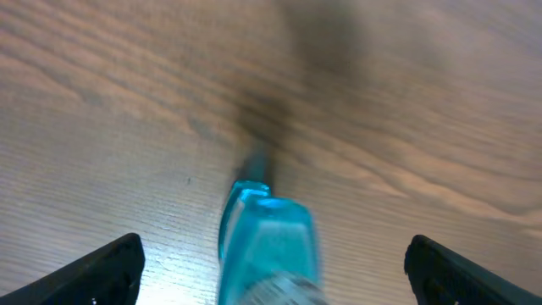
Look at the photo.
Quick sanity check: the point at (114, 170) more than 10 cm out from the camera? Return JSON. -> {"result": true}
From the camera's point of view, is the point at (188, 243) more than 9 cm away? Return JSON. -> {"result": true}
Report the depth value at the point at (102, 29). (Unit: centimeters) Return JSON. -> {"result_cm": 20.9}
